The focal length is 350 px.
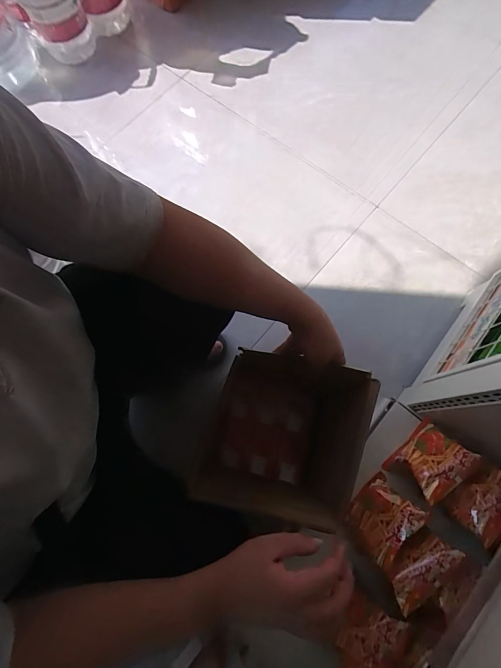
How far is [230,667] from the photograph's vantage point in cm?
58.9

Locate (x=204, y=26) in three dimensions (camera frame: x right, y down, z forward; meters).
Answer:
(-0.162, -1.088, 1.231)

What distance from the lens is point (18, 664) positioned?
1.152ft

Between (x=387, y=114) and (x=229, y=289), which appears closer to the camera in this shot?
(x=229, y=289)

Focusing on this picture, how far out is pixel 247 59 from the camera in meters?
1.25

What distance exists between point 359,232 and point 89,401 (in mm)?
881

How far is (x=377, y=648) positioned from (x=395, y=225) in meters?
0.98

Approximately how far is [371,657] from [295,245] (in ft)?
2.95

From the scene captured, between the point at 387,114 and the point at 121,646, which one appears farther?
the point at 387,114

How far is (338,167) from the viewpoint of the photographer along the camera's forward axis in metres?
1.10

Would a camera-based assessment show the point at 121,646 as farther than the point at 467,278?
No

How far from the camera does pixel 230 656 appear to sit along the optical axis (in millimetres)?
606

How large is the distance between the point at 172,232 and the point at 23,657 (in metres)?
0.48

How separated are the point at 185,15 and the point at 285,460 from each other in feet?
4.98

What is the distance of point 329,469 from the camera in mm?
731

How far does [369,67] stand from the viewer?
3.880ft

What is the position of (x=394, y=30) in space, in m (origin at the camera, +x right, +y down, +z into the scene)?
(0.493, -1.037, 1.189)

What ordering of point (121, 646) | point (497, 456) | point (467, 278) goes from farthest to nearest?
point (467, 278), point (497, 456), point (121, 646)

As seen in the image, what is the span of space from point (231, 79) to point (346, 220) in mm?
672

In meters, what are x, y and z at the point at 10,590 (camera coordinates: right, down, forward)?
(-0.293, 0.312, 0.423)

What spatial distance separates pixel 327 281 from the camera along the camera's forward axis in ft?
3.29

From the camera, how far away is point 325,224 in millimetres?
1024

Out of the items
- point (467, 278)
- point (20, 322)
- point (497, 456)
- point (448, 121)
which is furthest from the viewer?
point (448, 121)
